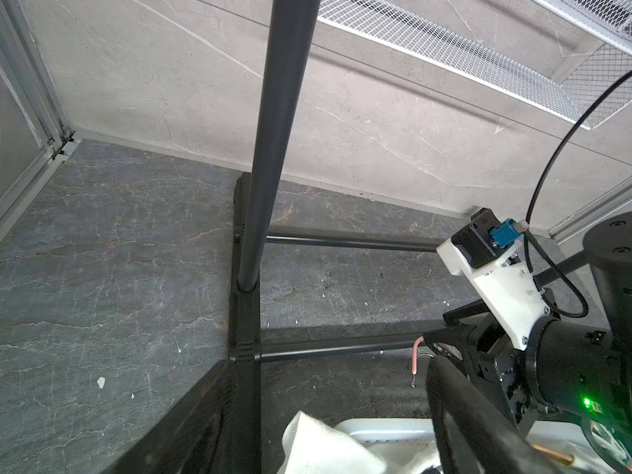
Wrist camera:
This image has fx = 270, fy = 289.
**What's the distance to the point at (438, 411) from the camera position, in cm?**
Approx. 7.9 cm.

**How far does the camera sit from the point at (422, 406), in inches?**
Approx. 14.4 in.

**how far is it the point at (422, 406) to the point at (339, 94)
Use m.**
Approx. 0.455 m.

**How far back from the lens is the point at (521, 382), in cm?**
Approx. 20.0 cm.

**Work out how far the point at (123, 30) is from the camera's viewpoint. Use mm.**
Approx. 356 mm.

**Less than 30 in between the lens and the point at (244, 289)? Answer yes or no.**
Yes.

